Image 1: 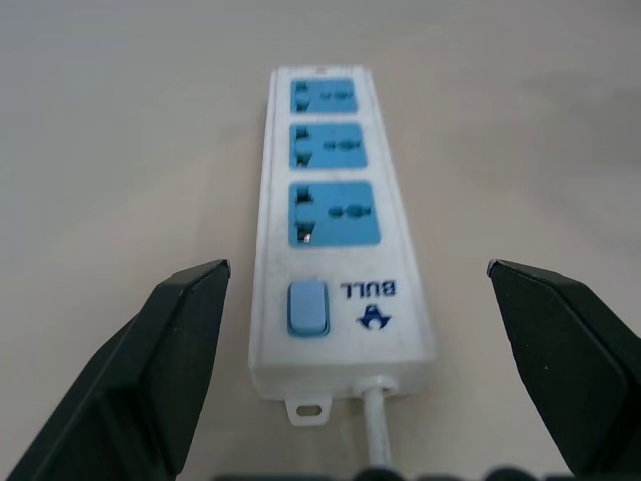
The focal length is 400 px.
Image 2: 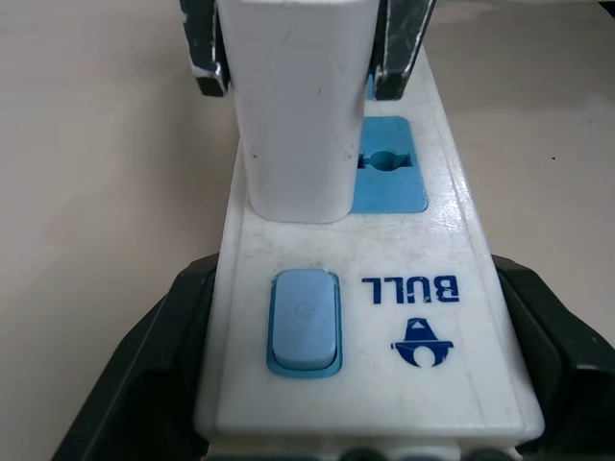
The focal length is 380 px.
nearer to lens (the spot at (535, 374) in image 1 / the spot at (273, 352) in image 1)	the spot at (535, 374) in image 1
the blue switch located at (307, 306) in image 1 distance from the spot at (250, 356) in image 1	0.8 inches
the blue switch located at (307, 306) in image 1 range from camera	4.6 inches
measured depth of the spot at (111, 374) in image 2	2.3 inches
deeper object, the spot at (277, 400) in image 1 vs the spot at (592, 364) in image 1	the spot at (277, 400) in image 1
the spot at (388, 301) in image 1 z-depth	4.8 inches
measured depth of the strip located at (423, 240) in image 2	3.2 inches
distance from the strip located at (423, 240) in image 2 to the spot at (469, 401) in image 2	1.3 inches
